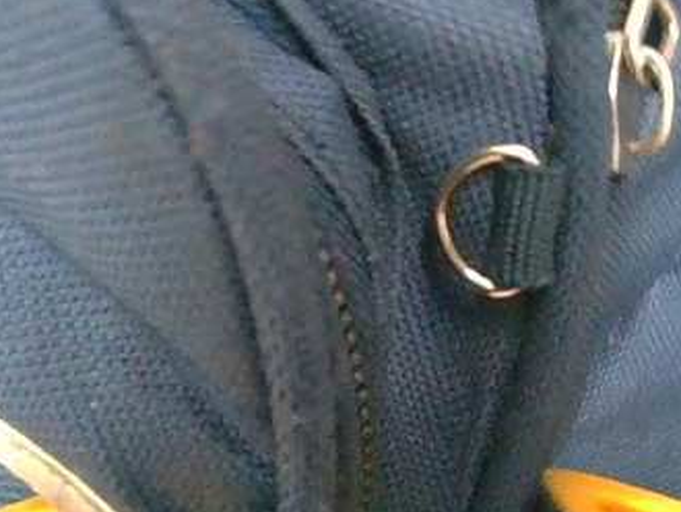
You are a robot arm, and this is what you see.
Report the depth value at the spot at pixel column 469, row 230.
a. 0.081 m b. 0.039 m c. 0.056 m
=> a. 0.081 m
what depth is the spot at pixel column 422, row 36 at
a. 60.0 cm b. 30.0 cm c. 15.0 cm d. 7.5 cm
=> d. 7.5 cm
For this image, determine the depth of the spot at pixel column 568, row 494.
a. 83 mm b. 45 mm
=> a. 83 mm
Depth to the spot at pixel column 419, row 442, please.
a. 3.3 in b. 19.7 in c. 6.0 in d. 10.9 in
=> a. 3.3 in
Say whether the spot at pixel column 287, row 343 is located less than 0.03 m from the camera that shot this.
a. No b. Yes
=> a. No
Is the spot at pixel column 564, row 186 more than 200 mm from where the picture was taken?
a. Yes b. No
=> b. No
